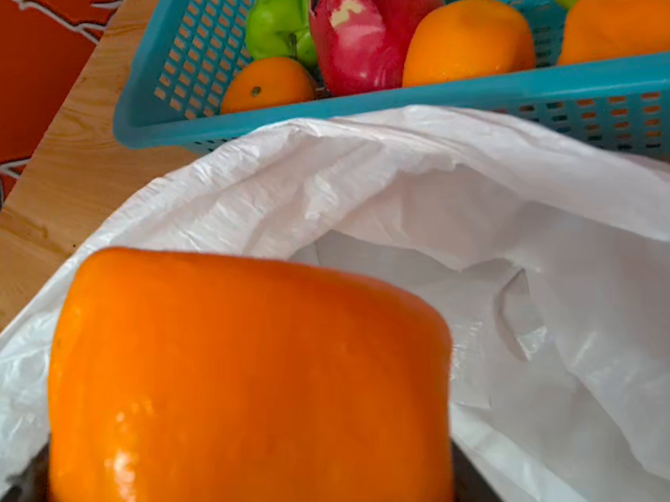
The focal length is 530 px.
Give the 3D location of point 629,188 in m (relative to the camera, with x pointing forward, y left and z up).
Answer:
(0.154, -0.076, 0.017)

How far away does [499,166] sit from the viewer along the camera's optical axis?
0.535 feet

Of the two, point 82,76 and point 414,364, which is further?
point 82,76

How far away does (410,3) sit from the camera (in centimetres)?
29.7

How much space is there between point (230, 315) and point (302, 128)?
11.1 cm

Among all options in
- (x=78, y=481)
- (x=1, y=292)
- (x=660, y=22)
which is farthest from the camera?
(x=1, y=292)

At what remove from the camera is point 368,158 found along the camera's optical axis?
0.178m

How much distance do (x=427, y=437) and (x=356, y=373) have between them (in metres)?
0.012

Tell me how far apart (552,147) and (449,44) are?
13.1 cm

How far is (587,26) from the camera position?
26.2 cm

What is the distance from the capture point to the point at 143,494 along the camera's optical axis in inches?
2.62

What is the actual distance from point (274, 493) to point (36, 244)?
1.683ft

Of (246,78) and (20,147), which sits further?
(20,147)

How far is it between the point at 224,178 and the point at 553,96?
12.1cm

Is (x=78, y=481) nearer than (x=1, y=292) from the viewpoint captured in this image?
Yes

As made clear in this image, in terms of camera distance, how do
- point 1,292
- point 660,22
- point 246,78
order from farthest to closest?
point 1,292
point 246,78
point 660,22

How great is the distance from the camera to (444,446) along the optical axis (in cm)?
8.1

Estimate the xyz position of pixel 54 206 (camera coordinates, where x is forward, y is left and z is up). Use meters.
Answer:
(0.504, 0.285, 0.041)

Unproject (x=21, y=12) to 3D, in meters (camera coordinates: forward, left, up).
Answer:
(0.565, 0.382, 0.271)

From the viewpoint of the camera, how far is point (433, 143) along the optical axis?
164 mm

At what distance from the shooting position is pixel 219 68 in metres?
0.389

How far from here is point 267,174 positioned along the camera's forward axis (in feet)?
0.589

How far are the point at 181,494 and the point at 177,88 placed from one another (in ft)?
1.098
